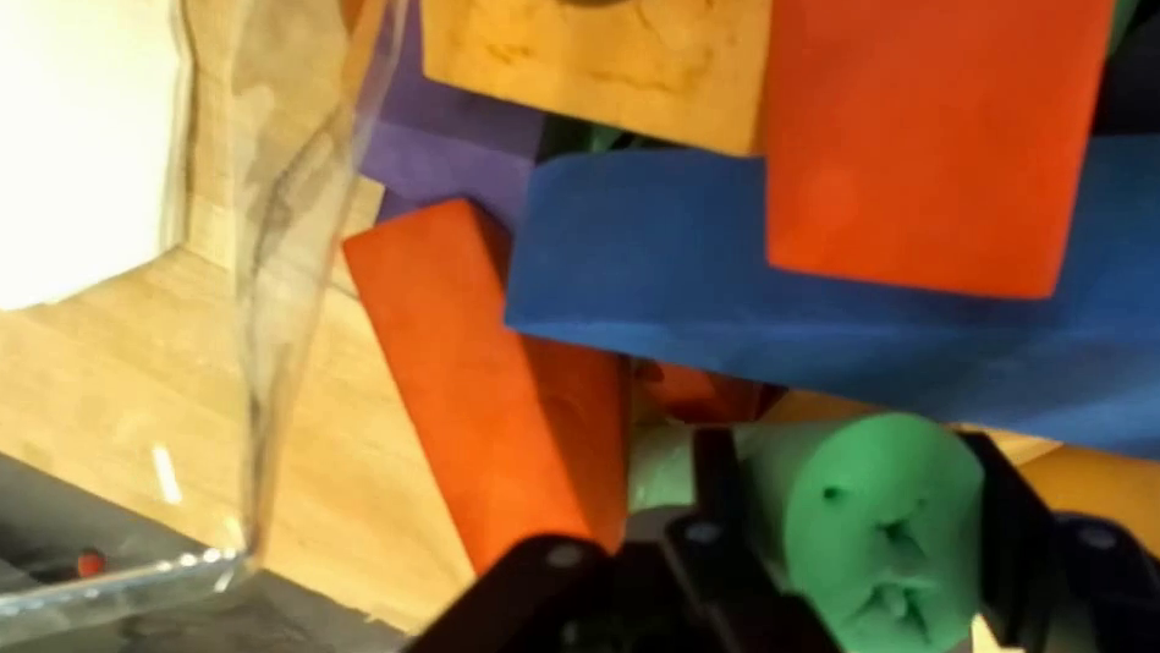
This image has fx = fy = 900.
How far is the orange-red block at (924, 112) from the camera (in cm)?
9.9
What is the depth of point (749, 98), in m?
0.137
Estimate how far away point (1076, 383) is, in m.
0.151
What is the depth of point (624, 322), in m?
0.150
